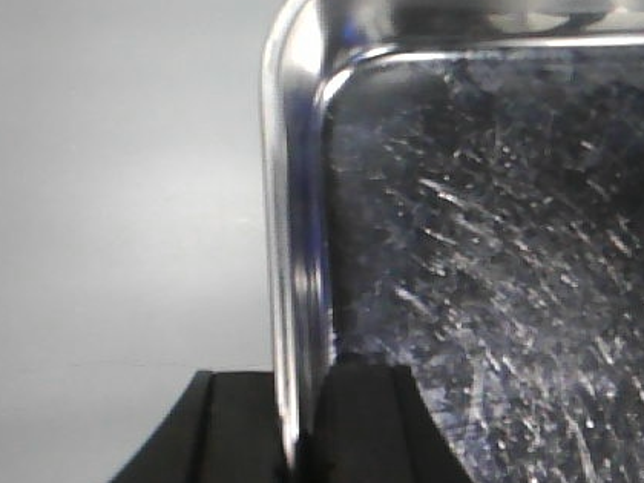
The camera sees the scratched silver tray at (554, 262) at a depth of 14 centimeters.
The point at (460, 390) is at a depth of 14 centimeters.
The z-distance from the camera to the point at (388, 235) is 14 centimeters.
